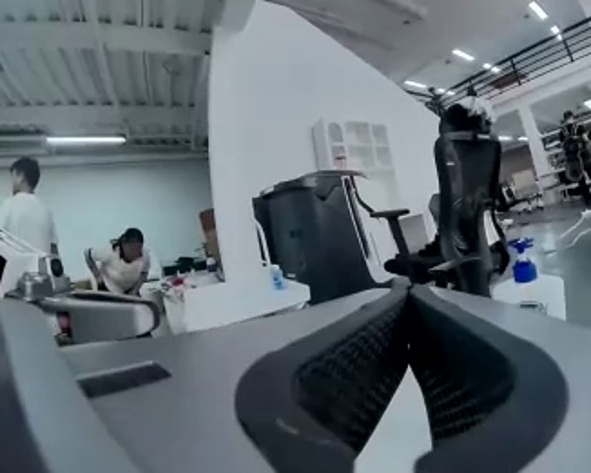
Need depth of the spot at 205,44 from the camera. ~229 cm
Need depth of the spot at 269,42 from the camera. ~288 cm
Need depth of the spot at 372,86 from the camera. ~342 cm
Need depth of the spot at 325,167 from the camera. ~310 cm
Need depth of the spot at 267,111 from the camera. ~282 cm
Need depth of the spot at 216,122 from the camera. ~200 cm
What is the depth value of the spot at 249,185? ~209 cm
